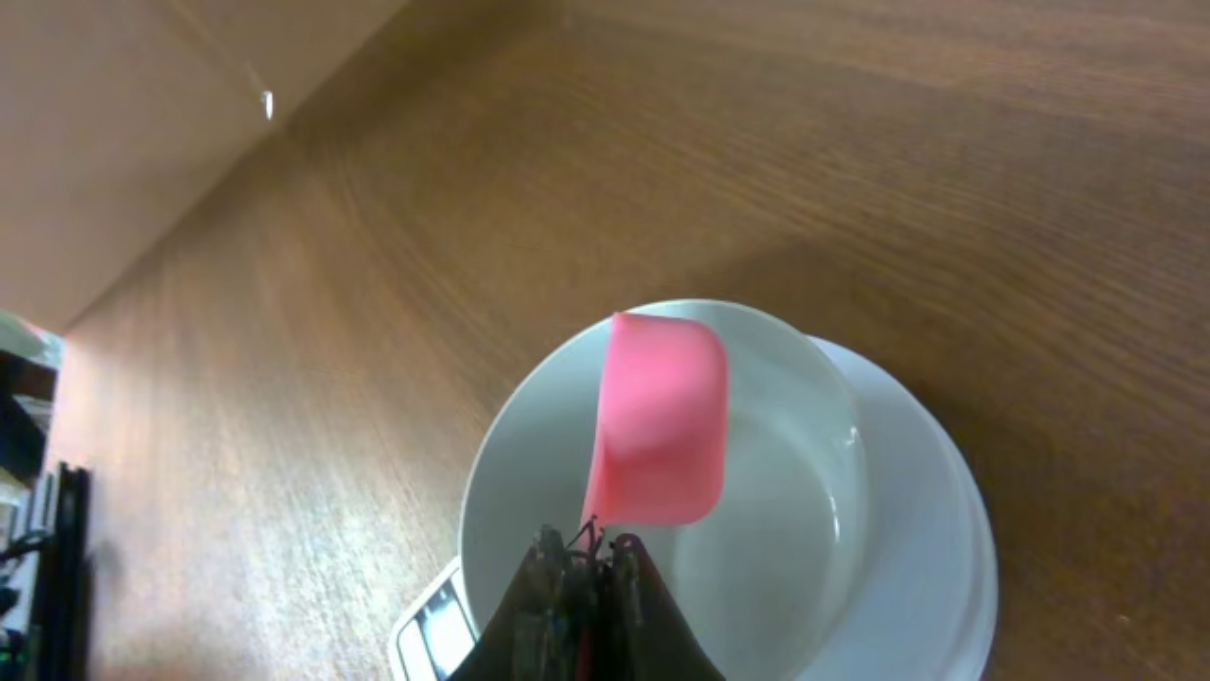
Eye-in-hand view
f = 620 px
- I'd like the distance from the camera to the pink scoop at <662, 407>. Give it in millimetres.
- Roughly 107 millimetres.
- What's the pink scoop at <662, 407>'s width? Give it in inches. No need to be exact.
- Roughly 1 inch.
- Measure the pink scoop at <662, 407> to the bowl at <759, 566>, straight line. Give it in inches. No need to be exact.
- Roughly 4 inches.
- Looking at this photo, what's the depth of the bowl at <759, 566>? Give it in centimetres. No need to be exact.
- Roughly 18 centimetres.
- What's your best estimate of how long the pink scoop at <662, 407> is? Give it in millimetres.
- Roughly 38 millimetres.
